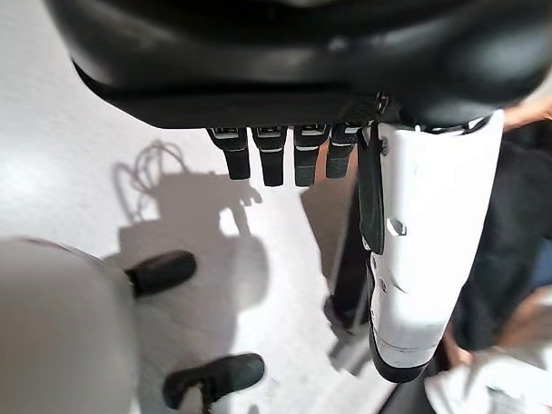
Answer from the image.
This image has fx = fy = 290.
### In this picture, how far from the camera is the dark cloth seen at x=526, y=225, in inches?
The depth is 13.5 in.

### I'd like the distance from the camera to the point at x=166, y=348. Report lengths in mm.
Maybe 540 mm.

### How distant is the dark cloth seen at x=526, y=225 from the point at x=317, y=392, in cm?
Roughly 49.2 cm.

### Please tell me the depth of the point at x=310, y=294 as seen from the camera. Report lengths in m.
The point at x=310, y=294 sits about 0.620 m away.

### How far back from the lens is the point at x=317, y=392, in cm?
Roughly 60.3 cm from the viewpoint.

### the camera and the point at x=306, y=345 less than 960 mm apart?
Yes

